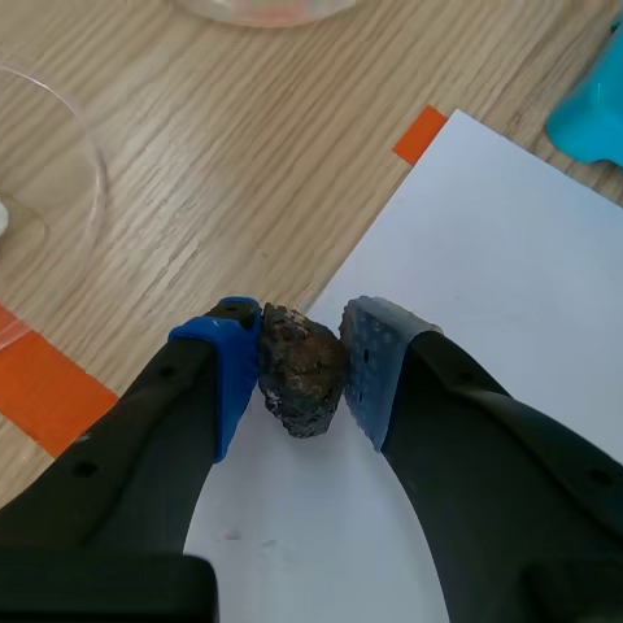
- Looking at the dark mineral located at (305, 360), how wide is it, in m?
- My estimate is 0.021 metres.
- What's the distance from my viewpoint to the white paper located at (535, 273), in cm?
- 13.1 centimetres, roughly.
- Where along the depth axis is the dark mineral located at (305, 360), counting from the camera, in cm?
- About 11.9 centimetres.
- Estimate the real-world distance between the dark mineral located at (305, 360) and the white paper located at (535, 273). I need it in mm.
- Straight line: 65 millimetres.
